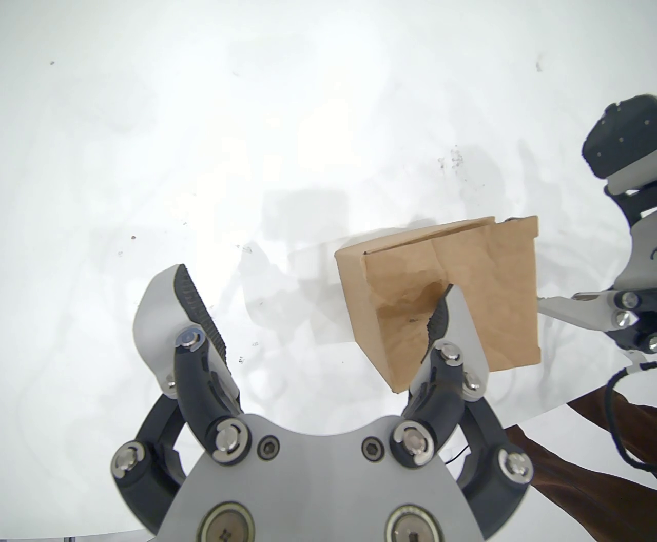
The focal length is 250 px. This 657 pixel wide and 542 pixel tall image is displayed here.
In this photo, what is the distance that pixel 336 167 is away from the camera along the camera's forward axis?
0.645 feet

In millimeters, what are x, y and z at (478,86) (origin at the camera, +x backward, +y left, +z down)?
(-205, -141, -168)

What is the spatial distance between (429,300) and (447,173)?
14.3cm

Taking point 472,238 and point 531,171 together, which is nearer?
point 472,238

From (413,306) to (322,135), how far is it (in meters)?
0.150

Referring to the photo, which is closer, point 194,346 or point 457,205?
point 194,346

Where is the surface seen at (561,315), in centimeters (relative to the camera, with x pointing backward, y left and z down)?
(-12.7, -13.3, 2.2)

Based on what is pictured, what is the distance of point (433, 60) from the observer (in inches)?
7.72

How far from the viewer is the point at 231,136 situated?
18.2 cm

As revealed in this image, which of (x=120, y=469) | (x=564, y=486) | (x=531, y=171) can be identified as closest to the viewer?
(x=120, y=469)

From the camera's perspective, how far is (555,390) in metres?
0.261

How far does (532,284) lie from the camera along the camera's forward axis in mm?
121

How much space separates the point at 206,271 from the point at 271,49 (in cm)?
17.7

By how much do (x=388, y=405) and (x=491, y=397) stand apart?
0.381 ft

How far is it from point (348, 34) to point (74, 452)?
1.385 feet

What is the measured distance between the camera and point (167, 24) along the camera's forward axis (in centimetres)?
16.4

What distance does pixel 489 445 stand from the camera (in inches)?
2.70

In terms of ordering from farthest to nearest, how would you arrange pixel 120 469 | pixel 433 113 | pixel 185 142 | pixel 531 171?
pixel 531 171, pixel 433 113, pixel 185 142, pixel 120 469

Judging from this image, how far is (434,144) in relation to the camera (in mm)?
206

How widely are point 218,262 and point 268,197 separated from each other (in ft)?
0.211

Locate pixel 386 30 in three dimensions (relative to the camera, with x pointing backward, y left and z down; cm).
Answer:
(-18.8, -5.5, -20.0)

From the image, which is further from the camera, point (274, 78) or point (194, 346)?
point (274, 78)

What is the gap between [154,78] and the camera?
169mm
